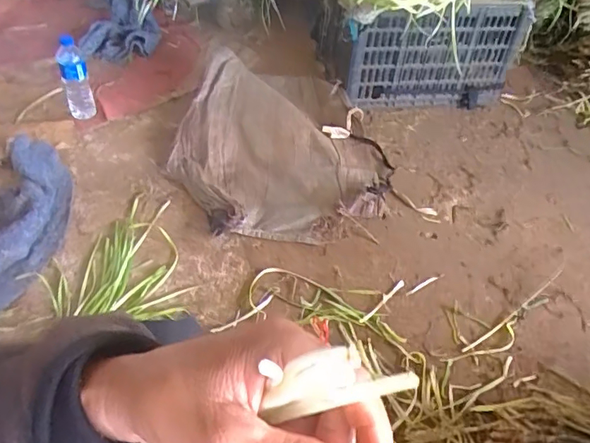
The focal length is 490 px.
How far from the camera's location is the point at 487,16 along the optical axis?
1299 millimetres

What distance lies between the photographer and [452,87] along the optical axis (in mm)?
1394

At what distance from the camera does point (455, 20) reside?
1297mm

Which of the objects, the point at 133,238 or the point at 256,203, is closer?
the point at 133,238

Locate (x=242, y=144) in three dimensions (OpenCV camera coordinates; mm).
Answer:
(-131, -193, 1224)

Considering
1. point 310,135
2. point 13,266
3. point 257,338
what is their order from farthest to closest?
point 310,135, point 13,266, point 257,338

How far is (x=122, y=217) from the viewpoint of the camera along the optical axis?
1.034 meters

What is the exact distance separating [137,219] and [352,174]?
515mm

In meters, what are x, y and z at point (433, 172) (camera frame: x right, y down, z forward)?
(0.353, -0.125, 1.250)

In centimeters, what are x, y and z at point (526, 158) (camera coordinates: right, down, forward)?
(59.4, -16.2, 125.7)

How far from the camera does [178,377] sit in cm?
20.8

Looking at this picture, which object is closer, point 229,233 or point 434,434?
point 434,434

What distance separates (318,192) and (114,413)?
3.104 ft

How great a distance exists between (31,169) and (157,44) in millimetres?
673

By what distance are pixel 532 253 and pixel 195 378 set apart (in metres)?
1.018

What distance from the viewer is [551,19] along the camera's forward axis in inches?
69.89

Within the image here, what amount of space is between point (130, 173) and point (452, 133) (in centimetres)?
82.4

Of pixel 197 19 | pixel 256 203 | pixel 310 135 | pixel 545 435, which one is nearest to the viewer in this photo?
pixel 545 435

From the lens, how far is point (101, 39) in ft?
4.995

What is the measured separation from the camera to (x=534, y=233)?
1.093 m

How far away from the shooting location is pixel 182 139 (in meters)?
1.213

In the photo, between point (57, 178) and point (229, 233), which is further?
point (57, 178)

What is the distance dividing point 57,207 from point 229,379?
39.08 inches
